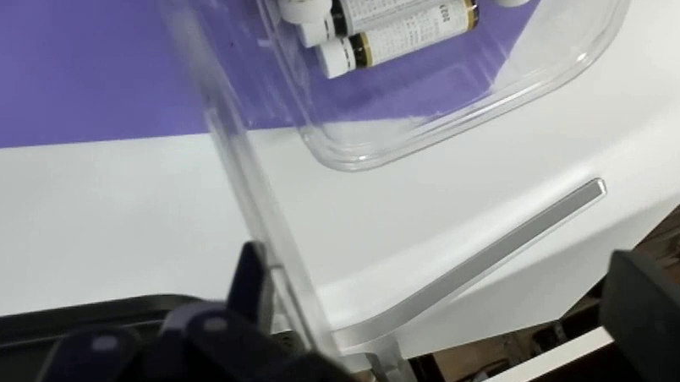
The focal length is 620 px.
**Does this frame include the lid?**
yep

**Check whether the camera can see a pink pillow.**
nope

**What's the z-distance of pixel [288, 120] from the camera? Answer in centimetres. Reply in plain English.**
34.7 cm.

